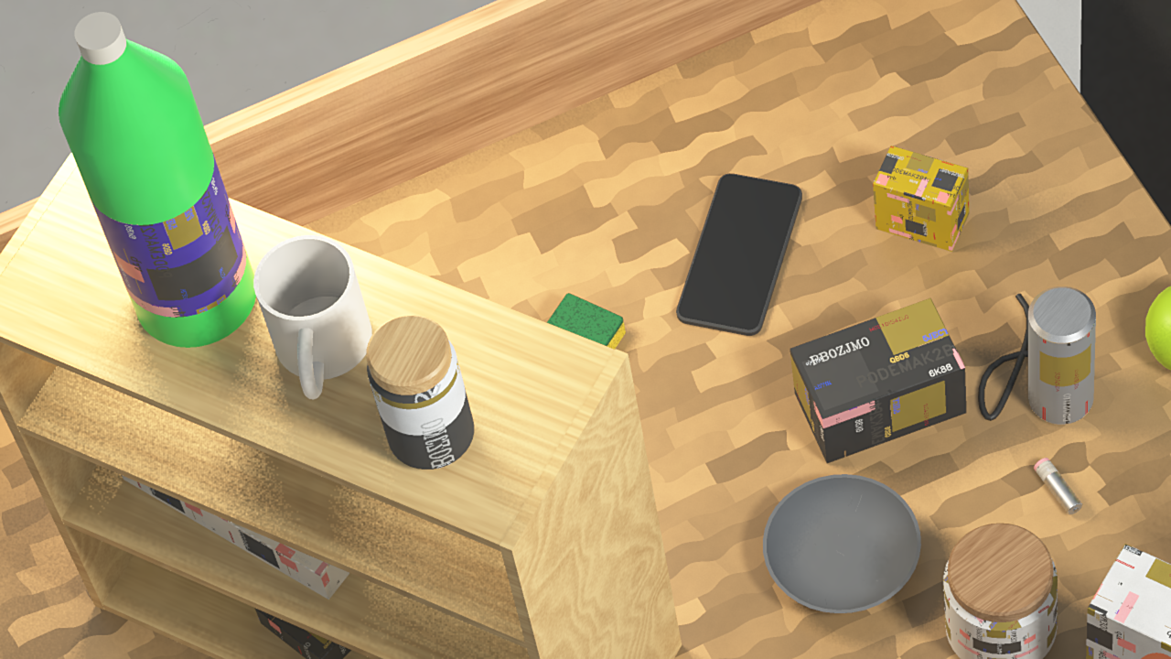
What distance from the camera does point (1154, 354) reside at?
9.397 feet

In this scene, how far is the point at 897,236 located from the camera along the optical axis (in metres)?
2.99

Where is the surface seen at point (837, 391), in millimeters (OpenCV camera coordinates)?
(202, 50, 2828)

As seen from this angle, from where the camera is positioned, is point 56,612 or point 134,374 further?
point 56,612

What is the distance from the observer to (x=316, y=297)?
97.68 inches

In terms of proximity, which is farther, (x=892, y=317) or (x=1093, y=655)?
(x=892, y=317)

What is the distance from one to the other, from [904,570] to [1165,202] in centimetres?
71.0

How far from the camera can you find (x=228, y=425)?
243.8 centimetres

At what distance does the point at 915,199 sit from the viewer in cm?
292.9

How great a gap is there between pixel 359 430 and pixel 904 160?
0.70m

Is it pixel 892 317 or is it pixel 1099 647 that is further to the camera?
pixel 892 317

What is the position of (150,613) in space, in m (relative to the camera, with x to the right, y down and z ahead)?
(-0.353, 0.231, 2.860)

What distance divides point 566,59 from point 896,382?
43.6cm

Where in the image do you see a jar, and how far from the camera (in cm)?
(1001, 595), 268.4 cm

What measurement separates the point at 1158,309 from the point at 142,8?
5.693ft

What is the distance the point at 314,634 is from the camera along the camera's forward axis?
110.27 inches

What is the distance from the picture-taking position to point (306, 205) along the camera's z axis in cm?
303.8

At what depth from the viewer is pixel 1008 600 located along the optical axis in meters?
2.68
